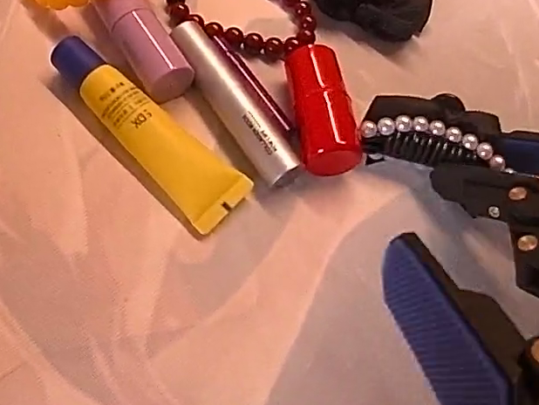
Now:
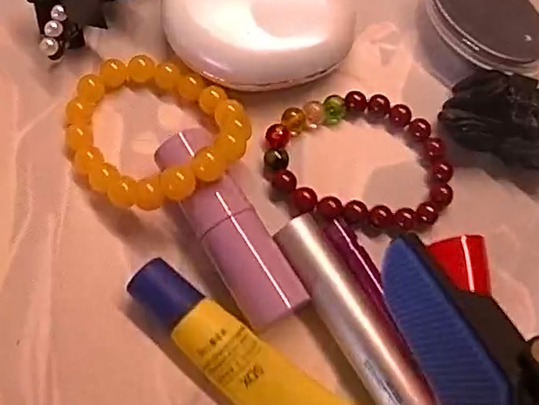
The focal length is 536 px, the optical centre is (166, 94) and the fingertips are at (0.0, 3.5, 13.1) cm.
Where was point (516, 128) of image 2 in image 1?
out of view
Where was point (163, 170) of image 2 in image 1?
out of view
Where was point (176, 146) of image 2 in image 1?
out of view
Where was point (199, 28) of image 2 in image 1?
out of view
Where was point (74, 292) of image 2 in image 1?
[8, 70]
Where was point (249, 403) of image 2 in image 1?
[137, 147]
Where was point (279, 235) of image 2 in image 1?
[173, 34]
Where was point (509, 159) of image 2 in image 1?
[365, 24]
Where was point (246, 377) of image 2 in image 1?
[136, 119]
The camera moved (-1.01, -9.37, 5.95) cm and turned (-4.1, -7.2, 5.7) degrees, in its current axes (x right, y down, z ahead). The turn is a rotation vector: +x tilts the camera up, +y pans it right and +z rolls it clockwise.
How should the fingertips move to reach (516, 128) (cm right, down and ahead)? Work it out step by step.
In image 1: out of view, so can't triangulate
Estimated depth ≈ 17.9 cm
Right of the camera ≈ 13.9 cm
Down from the camera ≈ 1.3 cm
Offset = (right, down, depth) - fingertips = (13.9, 1.3, 17.9) - (0.0, 3.5, 13.1) = (13.9, -2.2, 4.8) cm
Between the fingers? no
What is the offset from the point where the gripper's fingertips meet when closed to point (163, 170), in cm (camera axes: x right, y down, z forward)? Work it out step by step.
In image 1: out of view, so can't triangulate
Estimated depth ≈ 19.7 cm
Right of the camera = (x - centre x) · depth / focal length = (163 - 166) · 19.7 / 536 = -0.1 cm
Down from the camera = (y - centre y) · depth / focal length = (170 - 94) · 19.7 / 536 = 2.8 cm
Offset = (right, down, depth) - fingertips = (-0.1, 2.8, 19.7) - (0.0, 3.5, 13.1) = (-0.1, -0.7, 6.6) cm
Between the fingers? no
